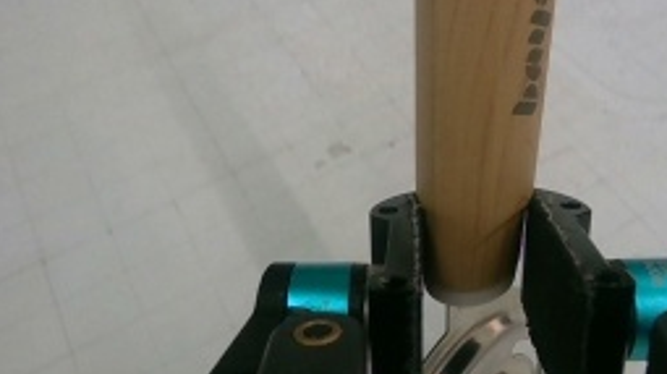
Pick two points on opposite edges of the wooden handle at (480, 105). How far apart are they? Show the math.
Actual span: about 2.0 cm
Edges: (417, 105), (542, 105)
Span in the image = 542 - 417 = 125 px
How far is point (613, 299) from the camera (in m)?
0.073
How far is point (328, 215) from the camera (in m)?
0.209
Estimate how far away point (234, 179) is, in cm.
21.8
